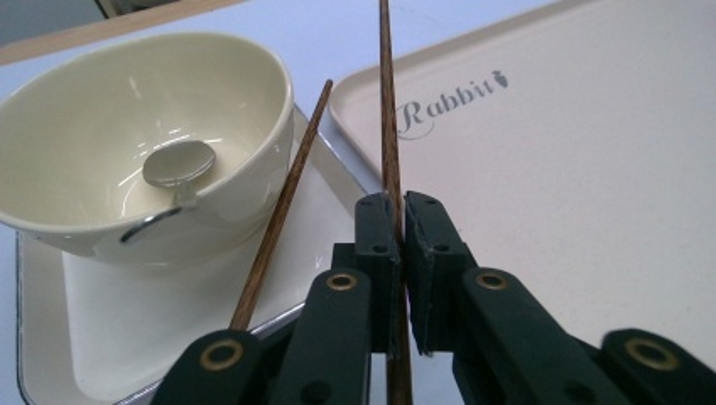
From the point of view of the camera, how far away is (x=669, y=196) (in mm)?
192

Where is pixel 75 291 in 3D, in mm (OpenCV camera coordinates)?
(-132, 41, 169)

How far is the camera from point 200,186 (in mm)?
187

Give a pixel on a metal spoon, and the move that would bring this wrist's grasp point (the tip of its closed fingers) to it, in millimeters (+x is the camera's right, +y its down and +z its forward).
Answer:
(178, 166), offset (-103, -26, 75)

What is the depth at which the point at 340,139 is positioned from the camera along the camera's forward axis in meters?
0.227

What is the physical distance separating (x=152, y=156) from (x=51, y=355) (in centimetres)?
10.0

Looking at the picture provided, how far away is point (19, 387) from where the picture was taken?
0.424 ft

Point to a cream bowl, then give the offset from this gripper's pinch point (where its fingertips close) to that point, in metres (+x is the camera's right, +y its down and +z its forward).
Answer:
(102, 108), offset (-0.137, -0.054, 0.067)

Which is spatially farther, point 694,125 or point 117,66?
point 694,125

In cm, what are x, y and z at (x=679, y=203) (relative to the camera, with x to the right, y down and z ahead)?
(16.7, 0.0, 18.9)

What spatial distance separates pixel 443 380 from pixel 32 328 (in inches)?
6.48

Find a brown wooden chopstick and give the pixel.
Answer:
(385, 118)

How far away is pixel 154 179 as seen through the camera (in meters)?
0.181

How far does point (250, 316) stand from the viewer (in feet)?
0.495

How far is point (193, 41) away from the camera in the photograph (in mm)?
182

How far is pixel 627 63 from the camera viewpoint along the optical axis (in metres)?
0.266

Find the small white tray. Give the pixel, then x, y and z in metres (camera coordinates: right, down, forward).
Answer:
(127, 321), at (-0.101, 0.052, 0.159)

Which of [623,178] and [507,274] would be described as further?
[623,178]

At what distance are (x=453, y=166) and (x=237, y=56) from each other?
12.8 cm

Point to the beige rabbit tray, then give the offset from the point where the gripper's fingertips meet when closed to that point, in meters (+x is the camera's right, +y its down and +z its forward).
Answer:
[591,169], offset (0.121, -0.026, 0.091)

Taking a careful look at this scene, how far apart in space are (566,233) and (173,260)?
179 mm

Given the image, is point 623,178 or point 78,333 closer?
point 78,333
